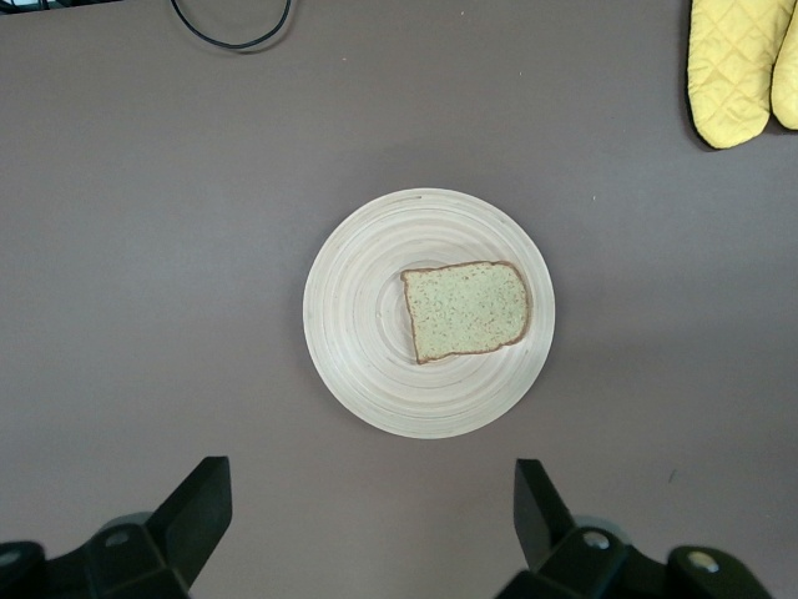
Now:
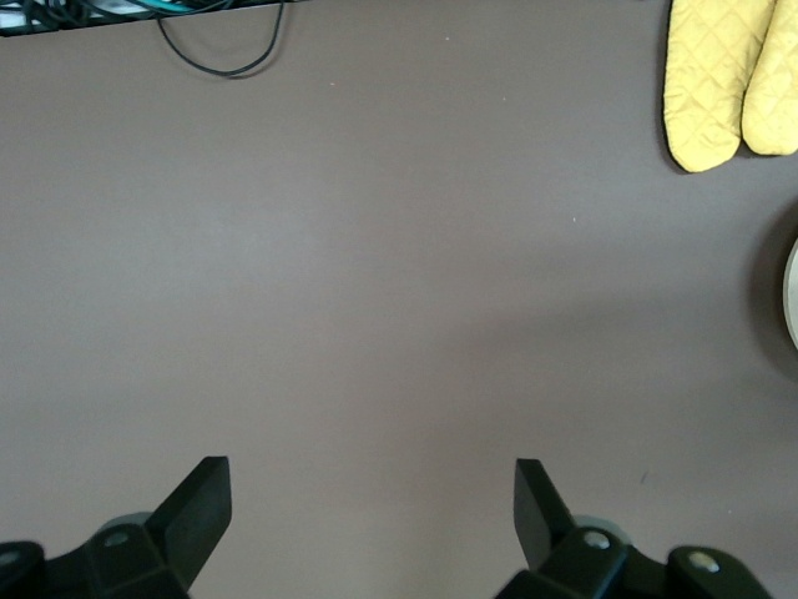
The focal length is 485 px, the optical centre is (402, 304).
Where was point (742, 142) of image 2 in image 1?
[772, 117]
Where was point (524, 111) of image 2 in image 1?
[541, 86]
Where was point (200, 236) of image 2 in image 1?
[205, 213]
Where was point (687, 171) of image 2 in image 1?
[713, 147]
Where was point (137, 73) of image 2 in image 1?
[147, 47]
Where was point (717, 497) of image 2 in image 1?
[752, 498]
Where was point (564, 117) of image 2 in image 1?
[583, 93]
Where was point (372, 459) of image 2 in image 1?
[380, 451]
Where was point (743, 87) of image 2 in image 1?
[772, 60]
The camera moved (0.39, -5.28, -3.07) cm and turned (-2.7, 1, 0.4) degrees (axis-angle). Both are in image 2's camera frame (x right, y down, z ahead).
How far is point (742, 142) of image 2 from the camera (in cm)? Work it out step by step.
Same point in image 1: (772, 117)
Lens distortion: small
With the camera's turn undone = (772, 117) rotated by (2.7, -1, -0.4) degrees = (764, 90)
Disparity in y = 90 - 142 = -52 px
Pixels from centre = 90 - 304 = -214 px
Depth = (focal length × move down - pixels from centre × move ahead) / disparity = (485 × (-5.28) - (-214) × (-3.07)) / (-52) = (-2560.8 - 656.98) / (-52) = -3217.78 / (-52) = 61.9 cm
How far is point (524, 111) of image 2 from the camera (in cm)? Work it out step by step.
Same point in image 1: (541, 86)
Lens distortion: small
With the camera's turn undone = (541, 86) rotated by (2.7, -1, -0.4) degrees = (533, 58)
Disparity in y = 58 - 111 = -53 px
Pixels from centre = 58 - 304 = -246 px
Depth = (focal length × move down - pixels from centre × move ahead) / disparity = (485 × (-5.28) - (-246) × (-3.07)) / (-53) = (-2560.8 - 755.22) / (-53) = -3316.02 / (-53) = 62.6 cm
